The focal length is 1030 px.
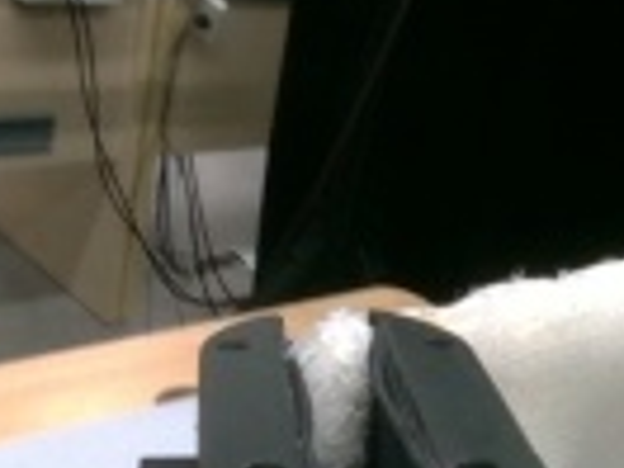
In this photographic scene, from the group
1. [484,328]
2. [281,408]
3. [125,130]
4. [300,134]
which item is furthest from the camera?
[125,130]

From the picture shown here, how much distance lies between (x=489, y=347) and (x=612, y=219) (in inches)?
58.63

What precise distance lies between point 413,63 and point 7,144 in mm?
640

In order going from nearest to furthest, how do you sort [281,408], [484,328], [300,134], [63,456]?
[281,408] → [484,328] → [63,456] → [300,134]

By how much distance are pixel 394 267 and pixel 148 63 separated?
1.725ft

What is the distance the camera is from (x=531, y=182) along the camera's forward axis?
1.658m

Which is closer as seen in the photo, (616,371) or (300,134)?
(616,371)

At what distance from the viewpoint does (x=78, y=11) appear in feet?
5.259

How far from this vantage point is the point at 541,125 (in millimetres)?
1645

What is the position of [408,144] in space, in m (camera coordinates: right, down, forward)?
(0.146, -0.136, 1.643)

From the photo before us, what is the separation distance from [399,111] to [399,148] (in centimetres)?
6.4

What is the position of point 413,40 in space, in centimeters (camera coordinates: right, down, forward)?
(14.5, -28.1, 156.8)

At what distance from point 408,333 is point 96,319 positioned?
1825 millimetres

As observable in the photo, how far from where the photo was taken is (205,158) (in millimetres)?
1906

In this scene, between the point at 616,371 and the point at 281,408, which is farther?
the point at 616,371

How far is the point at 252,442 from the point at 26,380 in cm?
50.5

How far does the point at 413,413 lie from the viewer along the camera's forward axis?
0.088 m

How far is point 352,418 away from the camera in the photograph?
0.319 ft

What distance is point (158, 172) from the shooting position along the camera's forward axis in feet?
5.997

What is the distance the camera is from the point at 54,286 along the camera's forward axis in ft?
6.472

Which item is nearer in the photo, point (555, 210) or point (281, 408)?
point (281, 408)

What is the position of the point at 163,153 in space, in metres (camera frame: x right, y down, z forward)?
(-0.262, -0.137, 1.797)

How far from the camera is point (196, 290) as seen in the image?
200.8 cm
